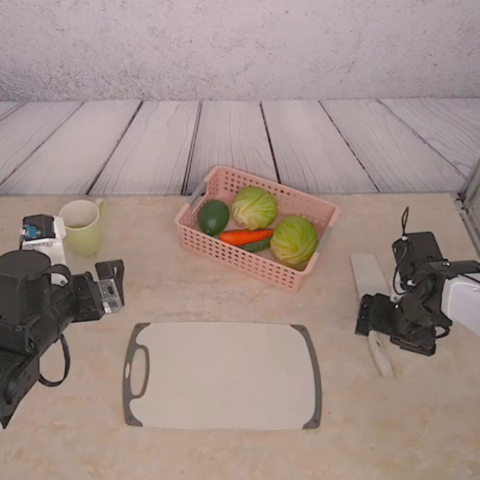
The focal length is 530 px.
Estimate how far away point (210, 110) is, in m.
1.095
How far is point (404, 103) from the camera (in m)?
1.083
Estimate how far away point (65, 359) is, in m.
0.658
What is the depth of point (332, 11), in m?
0.942
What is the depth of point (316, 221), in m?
1.155
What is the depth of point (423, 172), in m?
1.229
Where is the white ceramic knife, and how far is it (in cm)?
(369, 280), 108.2 cm
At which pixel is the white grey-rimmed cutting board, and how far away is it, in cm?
(235, 375), 95.2 cm
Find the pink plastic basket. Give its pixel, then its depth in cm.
(219, 184), 121.6 cm
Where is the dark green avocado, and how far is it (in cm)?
(212, 218), 114.9 cm
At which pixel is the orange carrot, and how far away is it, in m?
(234, 238), 1.128 m
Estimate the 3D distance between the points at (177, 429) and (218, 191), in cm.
55.2
